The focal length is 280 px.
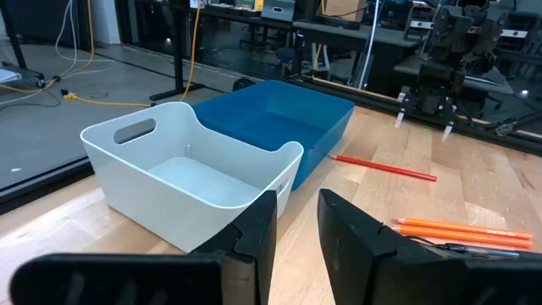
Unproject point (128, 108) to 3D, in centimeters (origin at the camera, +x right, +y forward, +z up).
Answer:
(-128.6, 241.5, 41.0)

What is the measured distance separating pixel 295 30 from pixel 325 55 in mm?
1992

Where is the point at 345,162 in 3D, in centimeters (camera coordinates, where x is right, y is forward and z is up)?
(11.7, 44.3, -1.1)

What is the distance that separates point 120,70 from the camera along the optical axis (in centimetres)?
331.9

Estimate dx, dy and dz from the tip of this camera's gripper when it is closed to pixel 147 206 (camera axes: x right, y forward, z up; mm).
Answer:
(-125, 141, -28)

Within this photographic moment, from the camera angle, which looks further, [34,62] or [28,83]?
[34,62]

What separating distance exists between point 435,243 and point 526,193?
253 millimetres

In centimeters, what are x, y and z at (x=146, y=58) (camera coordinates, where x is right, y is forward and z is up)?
(-184.3, 394.2, 139.3)

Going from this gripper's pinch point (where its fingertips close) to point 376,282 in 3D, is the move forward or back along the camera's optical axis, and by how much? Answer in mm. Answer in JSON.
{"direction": "back", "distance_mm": 50}

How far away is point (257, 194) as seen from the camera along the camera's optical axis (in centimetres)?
33.9

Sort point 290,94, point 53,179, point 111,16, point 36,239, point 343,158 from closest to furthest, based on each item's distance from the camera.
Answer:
point 36,239 < point 53,179 < point 343,158 < point 290,94 < point 111,16

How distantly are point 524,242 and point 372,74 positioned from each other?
0.81 m

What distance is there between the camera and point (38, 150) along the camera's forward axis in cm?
171.0

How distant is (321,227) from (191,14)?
2387 mm

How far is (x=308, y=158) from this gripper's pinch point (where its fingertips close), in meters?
0.22

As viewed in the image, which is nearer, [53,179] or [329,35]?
[53,179]

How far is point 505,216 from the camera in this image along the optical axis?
0.37 meters

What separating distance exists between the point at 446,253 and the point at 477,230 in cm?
7.8

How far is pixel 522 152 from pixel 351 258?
724 mm

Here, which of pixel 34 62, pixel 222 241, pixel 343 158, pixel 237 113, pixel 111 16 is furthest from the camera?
pixel 111 16

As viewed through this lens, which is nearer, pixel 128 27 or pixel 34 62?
pixel 34 62

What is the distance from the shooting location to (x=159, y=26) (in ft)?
13.15

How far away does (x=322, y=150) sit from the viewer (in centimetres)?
39.3

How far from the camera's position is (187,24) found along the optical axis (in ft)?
10.66

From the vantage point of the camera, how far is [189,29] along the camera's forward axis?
328.6 cm

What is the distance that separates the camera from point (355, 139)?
52.9 cm

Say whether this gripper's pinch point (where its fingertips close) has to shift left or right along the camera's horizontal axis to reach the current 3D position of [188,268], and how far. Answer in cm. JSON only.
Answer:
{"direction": "left", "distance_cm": 2.1}
